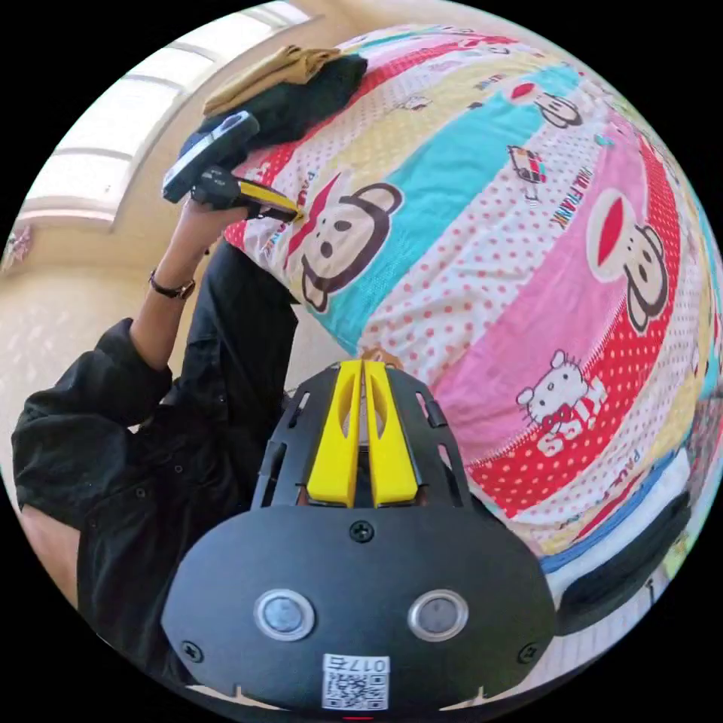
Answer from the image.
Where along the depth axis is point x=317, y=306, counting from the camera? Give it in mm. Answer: That's 377 mm.
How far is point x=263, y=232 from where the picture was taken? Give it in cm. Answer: The camera is 41.0 cm from point x=263, y=232.
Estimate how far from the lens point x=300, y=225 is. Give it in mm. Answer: I'd say 362 mm.
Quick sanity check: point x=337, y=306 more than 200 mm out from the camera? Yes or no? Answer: yes
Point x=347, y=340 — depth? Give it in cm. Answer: Depth: 35.3 cm.
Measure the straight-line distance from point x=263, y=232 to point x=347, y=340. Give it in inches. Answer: Somewhere around 13.8 in.
